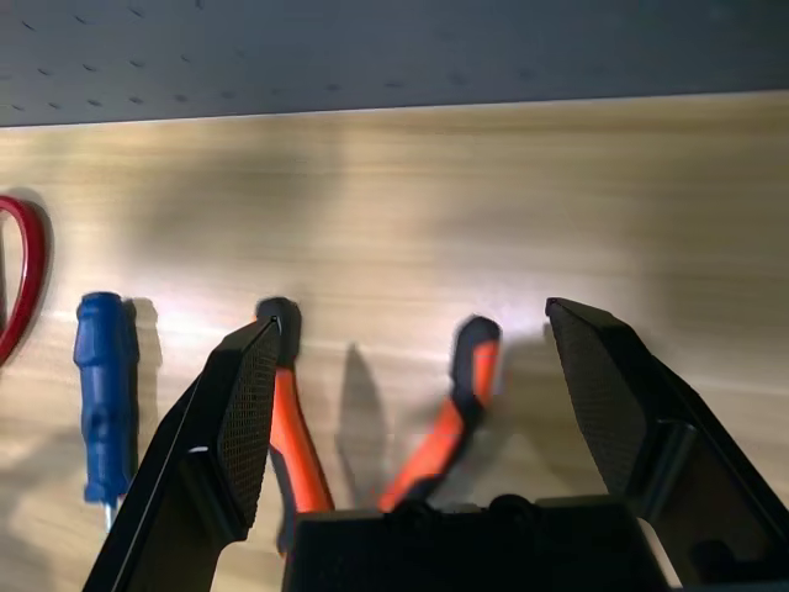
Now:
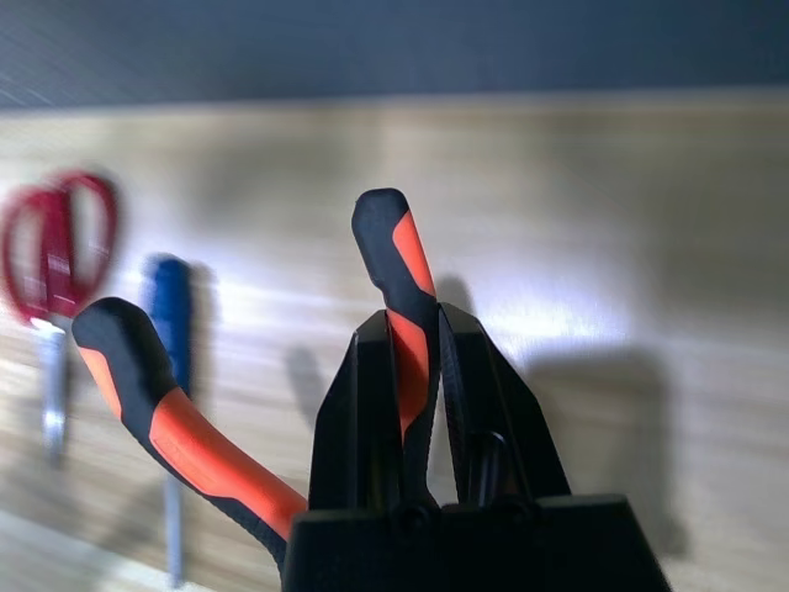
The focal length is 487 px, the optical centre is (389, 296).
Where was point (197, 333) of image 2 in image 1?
[140, 381]
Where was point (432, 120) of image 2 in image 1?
[401, 130]
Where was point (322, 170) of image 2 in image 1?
[278, 189]
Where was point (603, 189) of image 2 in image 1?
[598, 203]
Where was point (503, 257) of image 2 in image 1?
[488, 284]
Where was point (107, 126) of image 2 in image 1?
[36, 144]
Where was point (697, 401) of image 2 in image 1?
hidden
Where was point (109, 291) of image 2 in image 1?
[36, 334]
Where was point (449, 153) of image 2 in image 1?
[421, 167]
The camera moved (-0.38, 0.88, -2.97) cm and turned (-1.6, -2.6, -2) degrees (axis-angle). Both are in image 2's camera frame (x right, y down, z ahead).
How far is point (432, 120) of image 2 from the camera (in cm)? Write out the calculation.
Match in image 1: (401, 130)
Lens distortion: small
Without the rotation = (401, 130) rotated by (1.6, 2.6, 2) degrees = (429, 115)
Shift in y = 115 - 120 = -5 px, too small to triangulate
Estimated depth ~ 23.4 cm
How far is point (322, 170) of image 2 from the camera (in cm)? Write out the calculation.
Match in image 1: (278, 189)
Lens distortion: small
Without the rotation = (278, 189) rotated by (1.6, 2.6, 2) degrees = (304, 172)
Shift in x = 304 - 322 = -18 px
Pixels from centre = 304 - 389 = -85 px
Depth = (focal length * move right - pixels from centre * move ahead) / shift = (487 * (-0.38) - (-85) * (-2.97)) / (-18) = (-185.06 - 252.45) / (-18) = -437.51 / (-18) = 24.3 cm
